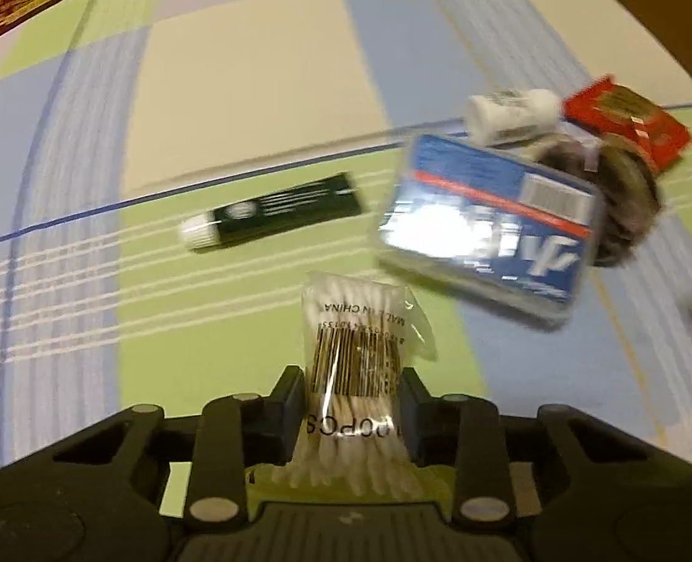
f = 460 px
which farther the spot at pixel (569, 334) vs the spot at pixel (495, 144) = spot at pixel (495, 144)
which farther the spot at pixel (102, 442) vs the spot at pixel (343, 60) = spot at pixel (343, 60)
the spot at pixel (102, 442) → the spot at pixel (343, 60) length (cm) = 25.0
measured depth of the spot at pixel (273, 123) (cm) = 23.8
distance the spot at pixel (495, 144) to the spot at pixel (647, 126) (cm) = 9.0
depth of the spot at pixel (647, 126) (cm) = 20.4
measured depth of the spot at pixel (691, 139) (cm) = 20.5
